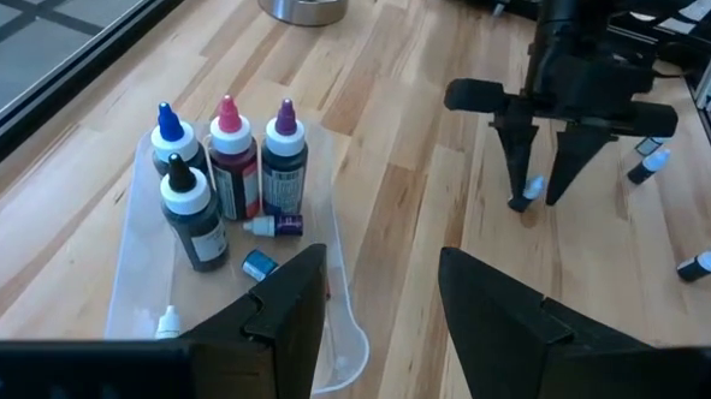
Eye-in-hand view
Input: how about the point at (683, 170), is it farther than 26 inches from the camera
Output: No
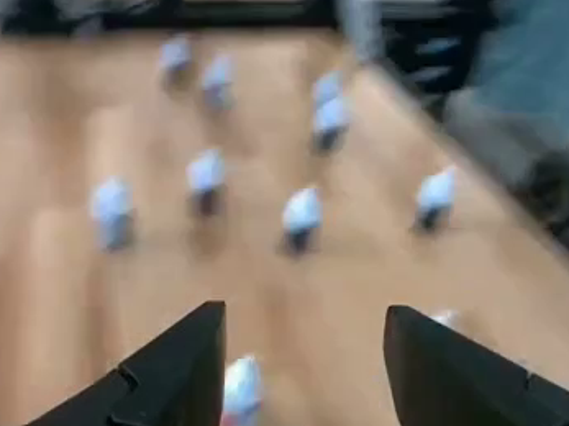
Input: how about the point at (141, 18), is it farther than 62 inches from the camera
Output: No
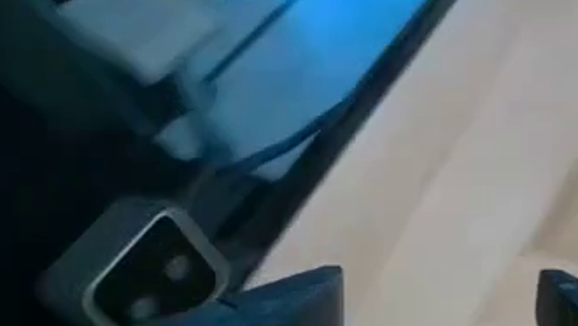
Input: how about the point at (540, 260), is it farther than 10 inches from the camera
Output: No
